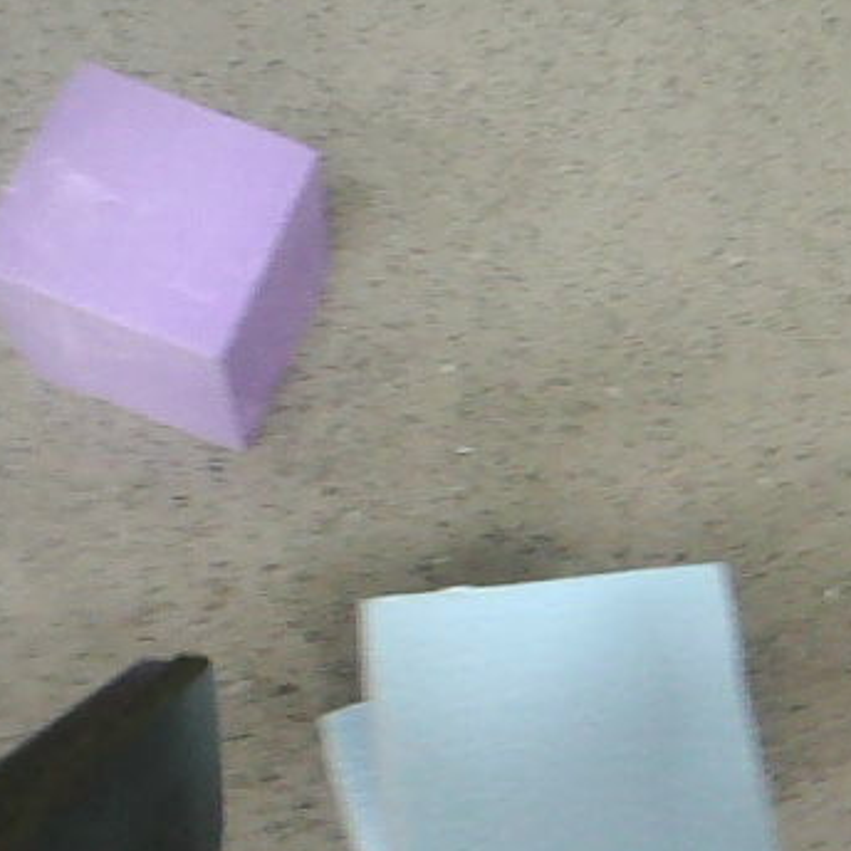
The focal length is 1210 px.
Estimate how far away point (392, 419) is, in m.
0.331
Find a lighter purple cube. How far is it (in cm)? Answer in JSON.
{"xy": [149, 258], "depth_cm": 27.0}
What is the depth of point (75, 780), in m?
0.084
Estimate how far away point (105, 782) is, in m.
0.088
